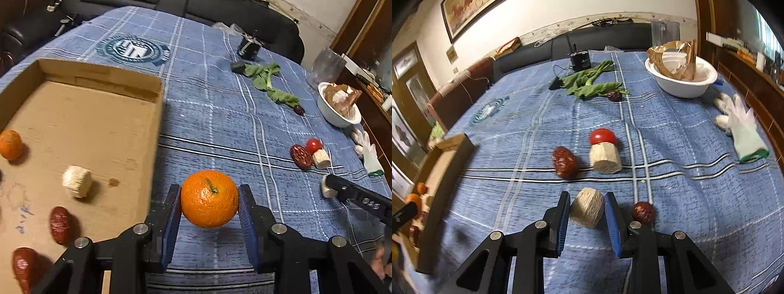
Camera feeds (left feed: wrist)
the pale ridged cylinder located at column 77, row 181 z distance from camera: 137 millimeters
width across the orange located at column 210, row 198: 33 millimeters
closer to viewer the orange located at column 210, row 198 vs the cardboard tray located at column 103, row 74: the orange
